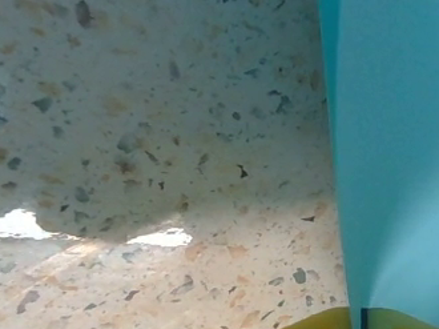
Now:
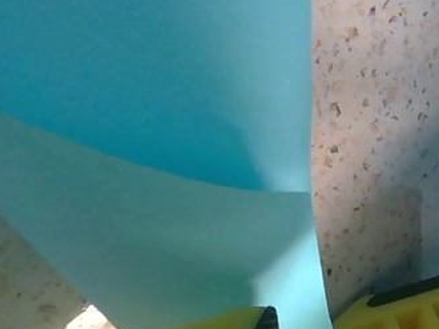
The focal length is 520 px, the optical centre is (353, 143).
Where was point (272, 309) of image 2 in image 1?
on the gripper
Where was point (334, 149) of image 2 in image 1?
out of view
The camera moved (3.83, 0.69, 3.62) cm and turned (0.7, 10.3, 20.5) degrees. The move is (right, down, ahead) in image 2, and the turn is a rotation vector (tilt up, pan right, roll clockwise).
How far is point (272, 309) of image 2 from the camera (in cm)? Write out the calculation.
In image 1: it moves with the camera, so can't triangulate
Depth by eye ≈ 9.0 cm
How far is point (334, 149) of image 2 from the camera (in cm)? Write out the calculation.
In image 1: out of view, so can't triangulate
Depth by eye ≈ 13.5 cm
